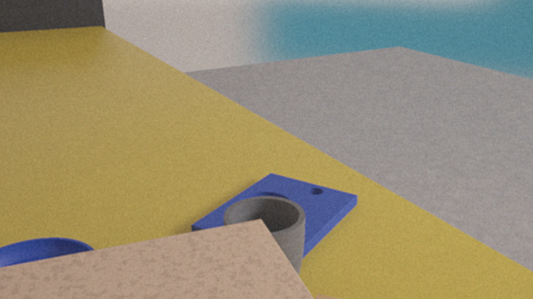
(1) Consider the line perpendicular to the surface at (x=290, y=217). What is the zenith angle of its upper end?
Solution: 89 degrees
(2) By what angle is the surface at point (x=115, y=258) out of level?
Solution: 0 degrees
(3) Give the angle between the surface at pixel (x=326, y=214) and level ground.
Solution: 0 degrees
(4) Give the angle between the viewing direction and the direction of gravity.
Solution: 68 degrees
